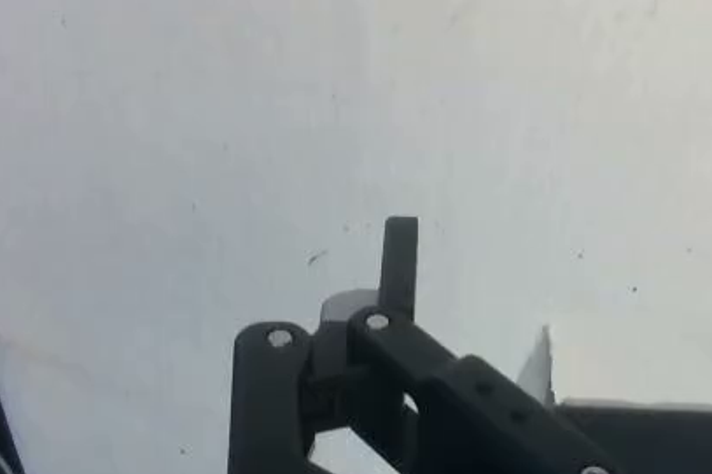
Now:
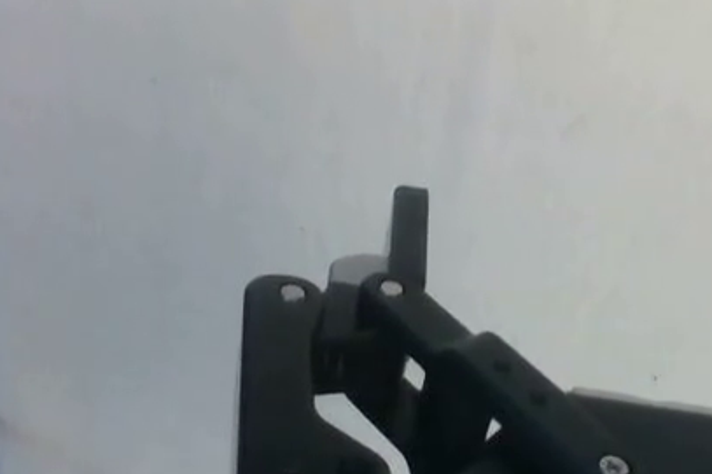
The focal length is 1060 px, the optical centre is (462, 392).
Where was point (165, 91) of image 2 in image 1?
[74, 27]
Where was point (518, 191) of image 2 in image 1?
[415, 87]
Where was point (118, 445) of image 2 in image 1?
[102, 362]
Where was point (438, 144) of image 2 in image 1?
[332, 49]
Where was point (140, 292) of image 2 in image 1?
[92, 218]
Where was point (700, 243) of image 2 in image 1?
[598, 120]
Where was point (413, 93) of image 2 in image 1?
[299, 3]
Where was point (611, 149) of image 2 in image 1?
[494, 37]
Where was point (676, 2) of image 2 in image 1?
out of view
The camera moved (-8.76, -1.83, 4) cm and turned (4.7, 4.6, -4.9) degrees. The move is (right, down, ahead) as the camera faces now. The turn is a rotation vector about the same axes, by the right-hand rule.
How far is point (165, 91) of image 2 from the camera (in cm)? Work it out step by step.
Match in image 1: (74, 27)
Lens distortion: small
With the camera's turn undone = (74, 27) rotated by (-4.7, -4.6, 4.9) degrees = (16, 77)
Disparity in x = 16 − 165 = -149 px
Pixels from centre = 16 − 462 = -446 px
Depth = (focal length × move right − pixels from centre × move ahead) / disparity = (1060 × (-8.76) − (-446) × 4) / (-149) = (-9285.6 − (-1784)) / (-149) = -7501.6 / (-149) = 50.3 cm
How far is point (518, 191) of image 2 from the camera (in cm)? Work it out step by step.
Match in image 1: (415, 87)
Lens distortion: small
With the camera's turn undone = (415, 87) rotated by (-4.7, -4.6, 4.9) degrees = (353, 171)
Disparity in x = 353 − 518 = -165 px
Pixels from centre = 353 − 462 = -109 px
Depth = (focal length × move right − pixels from centre × move ahead) / disparity = (1060 × (-8.76) − (-109) × 4) / (-165) = (-9285.6 − (-436)) / (-165) = -8849.6 / (-165) = 53.6 cm
